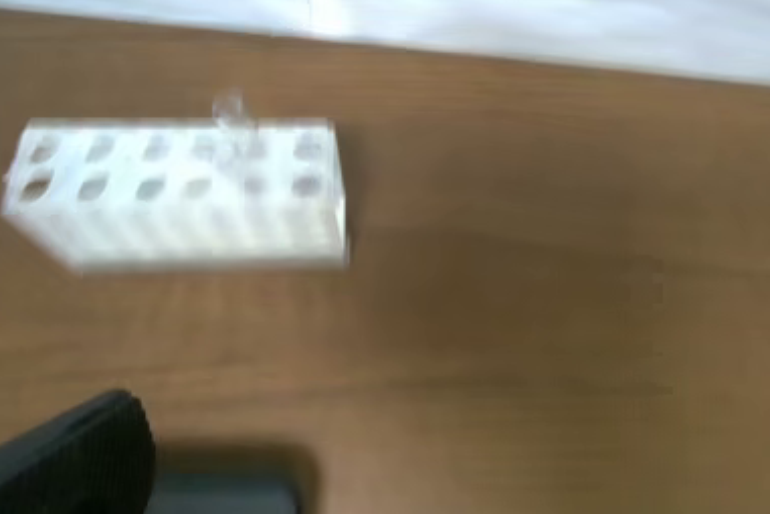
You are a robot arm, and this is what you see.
End to end, the rack spans about 18.7 cm.
Relative to the camera, the rack sits at a depth of 37.5 cm.
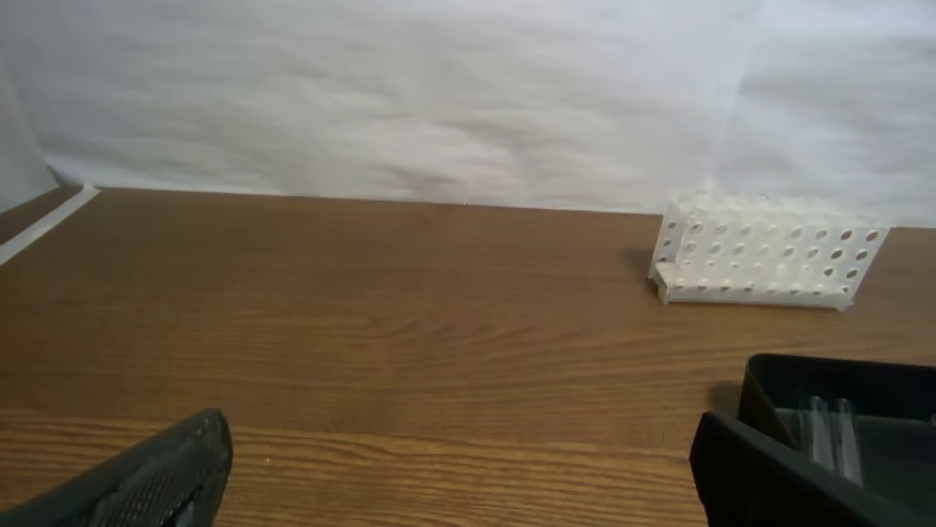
Relative to the camera, the rack sits at a depth of 43.7 cm.
